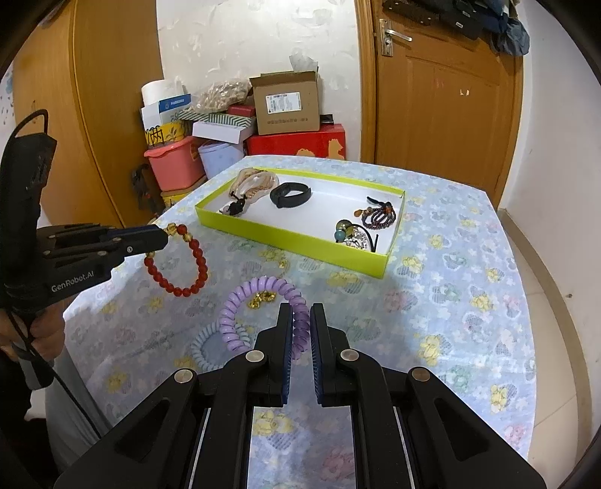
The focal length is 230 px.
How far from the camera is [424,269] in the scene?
0.234m

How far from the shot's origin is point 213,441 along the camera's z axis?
3.7cm

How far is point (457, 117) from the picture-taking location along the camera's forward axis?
2.455 feet

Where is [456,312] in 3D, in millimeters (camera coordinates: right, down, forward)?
(156, 60, 186)

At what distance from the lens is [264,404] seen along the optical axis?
6.1 centimetres

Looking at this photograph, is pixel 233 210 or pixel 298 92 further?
pixel 298 92

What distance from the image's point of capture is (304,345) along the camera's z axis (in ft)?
0.371

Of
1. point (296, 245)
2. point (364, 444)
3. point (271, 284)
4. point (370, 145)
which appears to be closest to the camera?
point (364, 444)

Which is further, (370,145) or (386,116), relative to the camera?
(370,145)

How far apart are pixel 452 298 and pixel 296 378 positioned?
17.3 cm

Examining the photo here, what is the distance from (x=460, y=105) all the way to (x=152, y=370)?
130.0 cm

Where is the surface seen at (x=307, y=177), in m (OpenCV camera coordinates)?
(0.013, -0.124, 0.369)

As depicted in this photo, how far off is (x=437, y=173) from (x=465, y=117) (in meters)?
0.345

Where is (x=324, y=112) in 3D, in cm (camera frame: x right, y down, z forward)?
(11.3, -62.2, 88.9)

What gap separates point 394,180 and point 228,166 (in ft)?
2.165

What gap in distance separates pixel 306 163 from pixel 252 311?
1.217ft

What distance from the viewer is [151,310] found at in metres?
0.219

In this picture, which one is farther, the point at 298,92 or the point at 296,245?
the point at 298,92

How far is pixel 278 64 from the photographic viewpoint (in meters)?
0.750

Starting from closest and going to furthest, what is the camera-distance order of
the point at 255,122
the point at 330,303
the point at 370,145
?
the point at 330,303 < the point at 255,122 < the point at 370,145

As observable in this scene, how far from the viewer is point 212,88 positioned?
65.6 centimetres

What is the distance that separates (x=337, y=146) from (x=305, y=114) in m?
0.183

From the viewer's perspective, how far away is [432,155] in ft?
2.980
